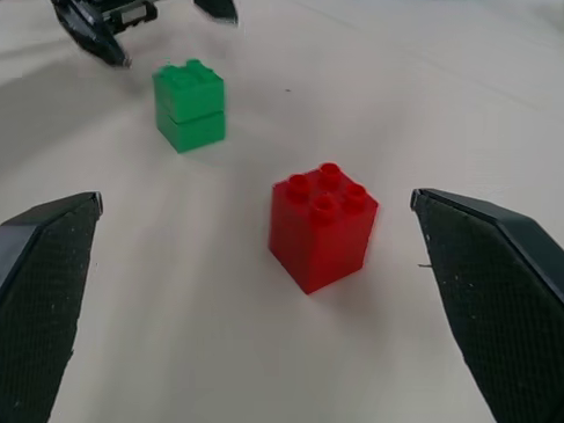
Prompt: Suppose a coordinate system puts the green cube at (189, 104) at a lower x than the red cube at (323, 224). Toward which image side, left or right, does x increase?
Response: right

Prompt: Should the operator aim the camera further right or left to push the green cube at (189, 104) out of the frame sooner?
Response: right

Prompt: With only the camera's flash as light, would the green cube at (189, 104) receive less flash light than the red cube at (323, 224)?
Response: yes

